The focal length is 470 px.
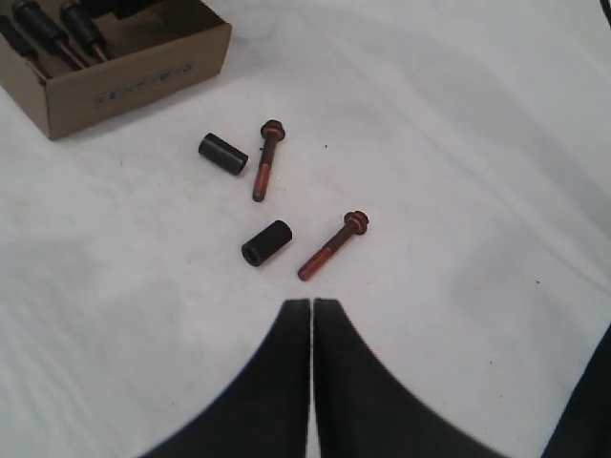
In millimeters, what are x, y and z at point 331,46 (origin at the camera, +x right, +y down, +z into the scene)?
(26, -168, 488)

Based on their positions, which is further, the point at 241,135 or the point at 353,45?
the point at 353,45

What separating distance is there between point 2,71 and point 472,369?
372 mm

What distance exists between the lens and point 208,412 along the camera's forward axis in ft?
0.231

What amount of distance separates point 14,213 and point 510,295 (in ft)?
1.178

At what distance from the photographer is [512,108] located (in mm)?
548

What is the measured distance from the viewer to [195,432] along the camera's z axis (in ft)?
0.212

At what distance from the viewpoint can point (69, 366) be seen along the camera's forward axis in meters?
0.246

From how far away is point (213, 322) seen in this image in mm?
286

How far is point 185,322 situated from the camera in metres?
0.279

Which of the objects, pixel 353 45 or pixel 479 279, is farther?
pixel 353 45

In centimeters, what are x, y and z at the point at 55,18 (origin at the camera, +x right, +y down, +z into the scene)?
(-19.4, -14.8, 36.9)

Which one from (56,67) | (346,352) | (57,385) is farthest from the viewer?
(56,67)

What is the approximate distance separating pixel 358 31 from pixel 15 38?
33.1 centimetres

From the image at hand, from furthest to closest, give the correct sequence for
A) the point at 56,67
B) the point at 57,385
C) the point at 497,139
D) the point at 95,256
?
the point at 497,139 > the point at 56,67 > the point at 95,256 > the point at 57,385

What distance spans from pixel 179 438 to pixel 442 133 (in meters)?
0.451

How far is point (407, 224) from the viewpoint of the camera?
38.8cm

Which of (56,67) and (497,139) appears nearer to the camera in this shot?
(56,67)

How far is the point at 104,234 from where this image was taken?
0.292m

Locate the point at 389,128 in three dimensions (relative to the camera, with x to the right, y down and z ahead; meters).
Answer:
(0.080, -0.077, 0.449)

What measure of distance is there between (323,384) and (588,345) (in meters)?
0.378

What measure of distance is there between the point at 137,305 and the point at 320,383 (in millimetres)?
206

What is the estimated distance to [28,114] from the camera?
0.315 meters
